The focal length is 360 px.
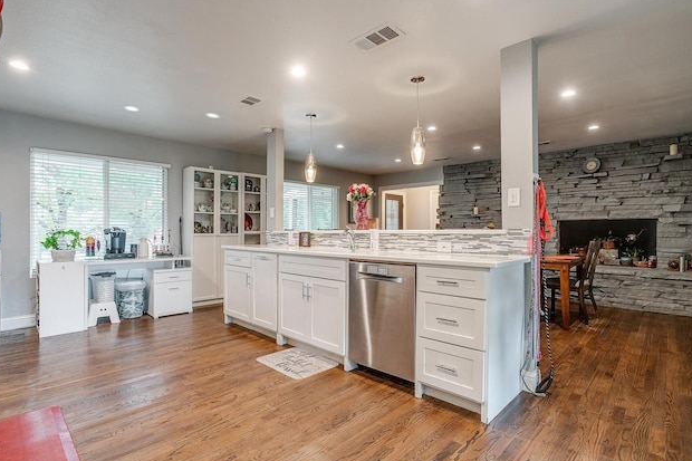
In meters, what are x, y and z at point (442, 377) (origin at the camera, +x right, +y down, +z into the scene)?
(0.62, 0.94, 2.28)

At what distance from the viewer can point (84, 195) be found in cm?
464

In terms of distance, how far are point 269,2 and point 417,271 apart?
6.22 feet

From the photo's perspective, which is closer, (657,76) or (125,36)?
(125,36)

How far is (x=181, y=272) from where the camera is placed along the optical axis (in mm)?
4855

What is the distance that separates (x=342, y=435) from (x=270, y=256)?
2003mm

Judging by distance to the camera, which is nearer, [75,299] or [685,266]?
[75,299]

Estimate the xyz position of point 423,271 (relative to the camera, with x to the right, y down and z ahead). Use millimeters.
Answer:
(511, 273, 2360)

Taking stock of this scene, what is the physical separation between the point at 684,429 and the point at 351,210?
6910 millimetres

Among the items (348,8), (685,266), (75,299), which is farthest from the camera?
(685,266)

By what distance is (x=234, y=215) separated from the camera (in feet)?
19.4

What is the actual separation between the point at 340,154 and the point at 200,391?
4913mm

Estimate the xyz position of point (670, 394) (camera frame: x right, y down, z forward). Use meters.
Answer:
(2.24, 1.13, 2.47)

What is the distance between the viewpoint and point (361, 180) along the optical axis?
877cm

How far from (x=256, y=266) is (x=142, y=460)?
2202mm

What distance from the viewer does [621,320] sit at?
452cm

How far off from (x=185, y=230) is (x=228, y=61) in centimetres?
320

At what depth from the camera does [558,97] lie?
3654 millimetres

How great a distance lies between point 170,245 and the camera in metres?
5.29

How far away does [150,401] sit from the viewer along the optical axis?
7.73 feet

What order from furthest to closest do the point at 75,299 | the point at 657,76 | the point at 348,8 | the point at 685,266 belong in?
the point at 685,266 > the point at 75,299 > the point at 657,76 > the point at 348,8

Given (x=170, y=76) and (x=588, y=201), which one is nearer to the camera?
(x=170, y=76)

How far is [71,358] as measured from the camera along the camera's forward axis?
313cm
